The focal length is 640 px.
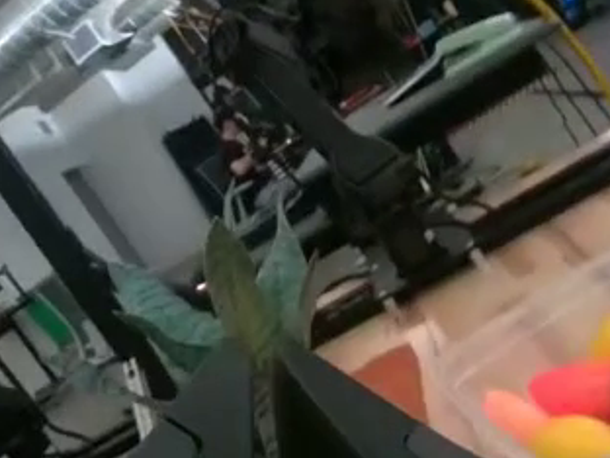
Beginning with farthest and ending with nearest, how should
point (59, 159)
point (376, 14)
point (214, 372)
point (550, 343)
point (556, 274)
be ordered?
point (59, 159) > point (556, 274) > point (376, 14) > point (550, 343) > point (214, 372)

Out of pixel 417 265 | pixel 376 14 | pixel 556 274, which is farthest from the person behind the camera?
pixel 417 265

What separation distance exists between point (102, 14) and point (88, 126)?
2.857 feet

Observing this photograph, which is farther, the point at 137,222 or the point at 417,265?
the point at 137,222

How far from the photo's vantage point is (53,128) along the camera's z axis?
4810 mm

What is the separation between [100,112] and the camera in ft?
16.121

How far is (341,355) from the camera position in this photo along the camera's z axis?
72.1 centimetres

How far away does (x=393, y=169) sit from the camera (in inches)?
29.34

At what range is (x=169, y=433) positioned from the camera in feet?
0.230

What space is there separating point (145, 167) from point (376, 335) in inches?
179.06

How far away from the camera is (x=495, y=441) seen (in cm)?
33.8

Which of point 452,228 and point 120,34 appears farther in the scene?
point 120,34

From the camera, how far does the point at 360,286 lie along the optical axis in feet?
2.686

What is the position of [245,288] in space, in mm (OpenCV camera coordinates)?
(-29, 28, 296)

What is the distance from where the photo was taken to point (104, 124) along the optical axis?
4924 millimetres

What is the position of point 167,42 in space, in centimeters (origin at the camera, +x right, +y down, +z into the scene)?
(-110.4, -148.4, 503.4)

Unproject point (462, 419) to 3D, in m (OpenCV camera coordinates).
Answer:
(0.113, 0.141, 0.491)

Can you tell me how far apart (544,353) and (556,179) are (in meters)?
0.393

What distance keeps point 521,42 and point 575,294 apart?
65.9 cm

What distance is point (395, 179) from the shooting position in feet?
2.450

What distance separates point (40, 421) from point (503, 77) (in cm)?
83.8

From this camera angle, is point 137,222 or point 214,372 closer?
point 214,372

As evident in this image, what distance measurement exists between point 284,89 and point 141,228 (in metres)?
4.437
